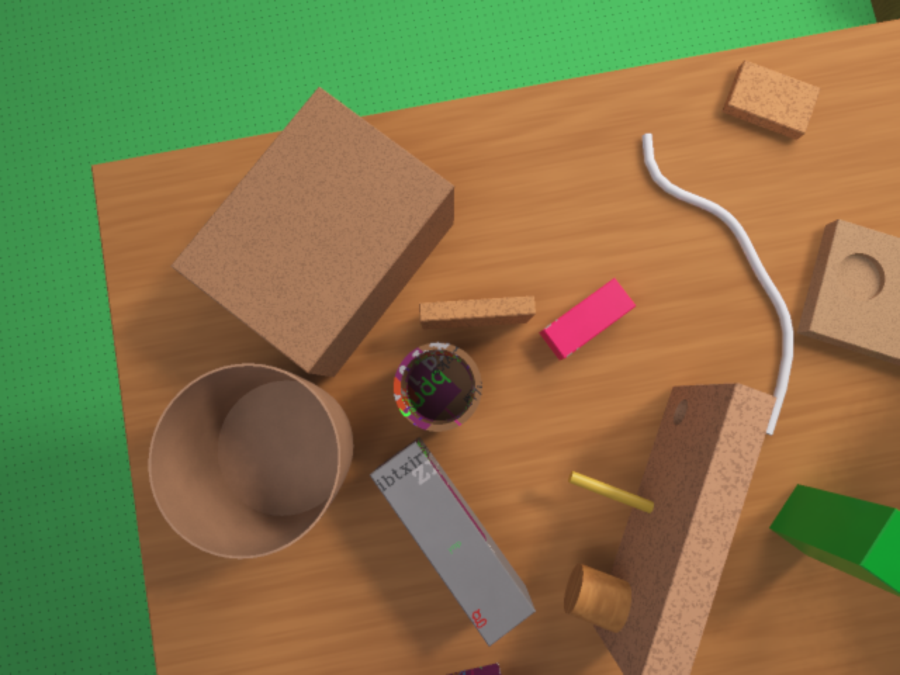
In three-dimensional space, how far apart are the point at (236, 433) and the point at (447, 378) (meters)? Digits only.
0.145
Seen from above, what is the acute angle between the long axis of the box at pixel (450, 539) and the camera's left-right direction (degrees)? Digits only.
54
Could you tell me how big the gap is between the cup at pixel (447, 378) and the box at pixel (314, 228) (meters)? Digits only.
0.036
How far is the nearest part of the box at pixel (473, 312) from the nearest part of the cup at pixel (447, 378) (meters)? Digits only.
0.015
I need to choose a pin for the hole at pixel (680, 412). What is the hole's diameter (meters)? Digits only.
0.017
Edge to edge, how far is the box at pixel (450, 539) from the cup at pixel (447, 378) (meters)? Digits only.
0.009
